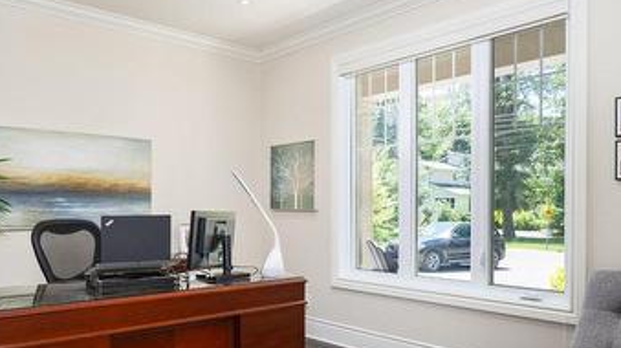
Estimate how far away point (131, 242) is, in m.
2.53
